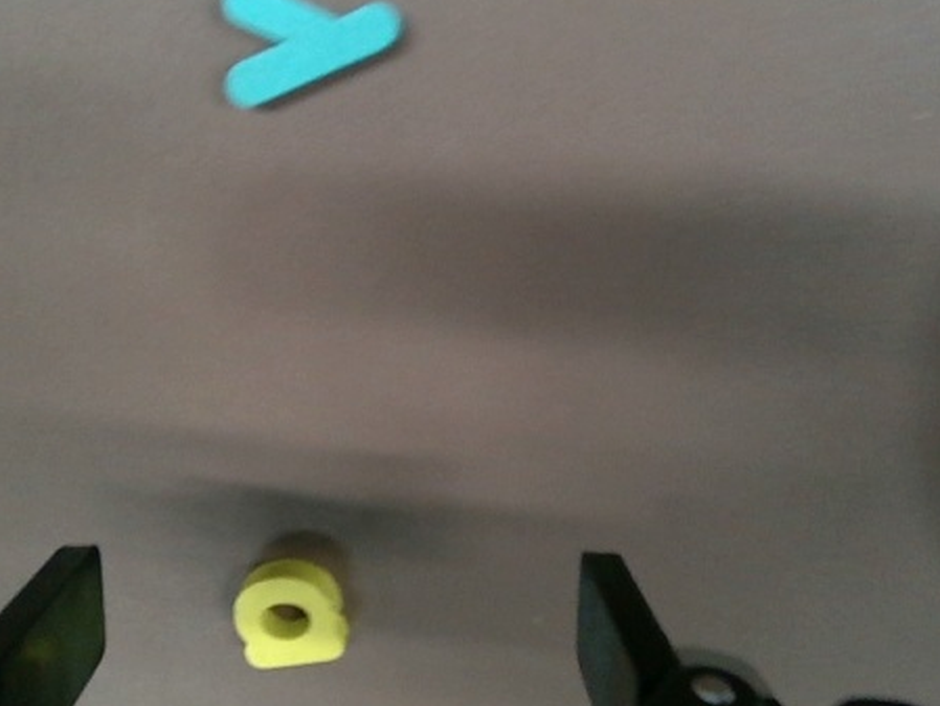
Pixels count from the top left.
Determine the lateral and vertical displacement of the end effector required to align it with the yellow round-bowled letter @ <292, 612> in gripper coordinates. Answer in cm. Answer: Aligning the claw with the yellow round-bowled letter @ <292, 612> in the end effector's frame takes 1.5 cm left and 2.6 cm down.
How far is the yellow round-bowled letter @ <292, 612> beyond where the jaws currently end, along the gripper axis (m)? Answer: The yellow round-bowled letter @ <292, 612> is 0.030 m ahead.
